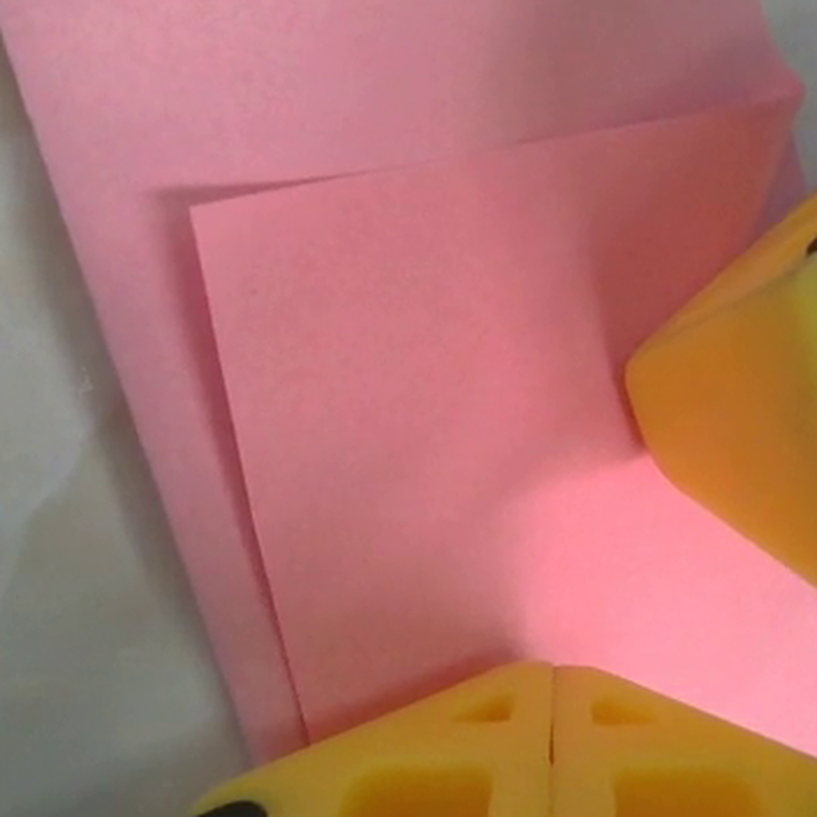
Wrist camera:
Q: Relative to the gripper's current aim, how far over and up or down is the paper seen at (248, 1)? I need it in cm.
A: 2.7 centimetres to the left and 6.7 centimetres up
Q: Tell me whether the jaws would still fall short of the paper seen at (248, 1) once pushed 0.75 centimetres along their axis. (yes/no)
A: Yes
